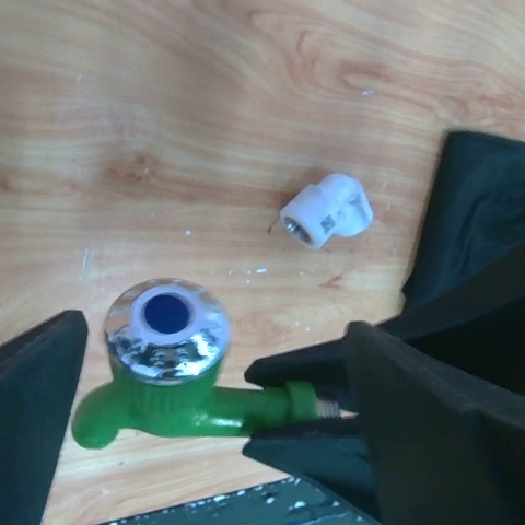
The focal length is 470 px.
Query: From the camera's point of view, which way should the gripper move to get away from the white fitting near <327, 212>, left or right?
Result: left
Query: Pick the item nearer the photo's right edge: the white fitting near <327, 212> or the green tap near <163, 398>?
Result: the white fitting
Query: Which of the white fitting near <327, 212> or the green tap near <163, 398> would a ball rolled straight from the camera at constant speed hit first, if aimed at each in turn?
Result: the green tap
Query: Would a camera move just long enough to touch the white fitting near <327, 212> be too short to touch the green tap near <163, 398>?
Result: no
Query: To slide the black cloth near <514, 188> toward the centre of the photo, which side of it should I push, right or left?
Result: right
